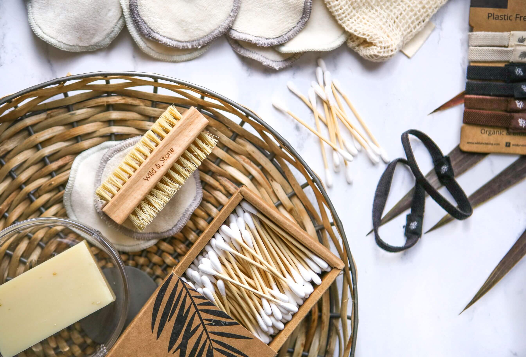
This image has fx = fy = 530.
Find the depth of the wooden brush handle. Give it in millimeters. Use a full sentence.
Relative to the camera, the wooden brush handle sits at a depth of 348 mm.
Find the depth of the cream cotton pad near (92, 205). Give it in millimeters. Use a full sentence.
Relative to the camera, the cream cotton pad near (92, 205) sits at a depth of 378 mm.
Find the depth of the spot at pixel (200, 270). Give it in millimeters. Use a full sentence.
Relative to the camera, the spot at pixel (200, 270) sits at a depth of 351 mm.
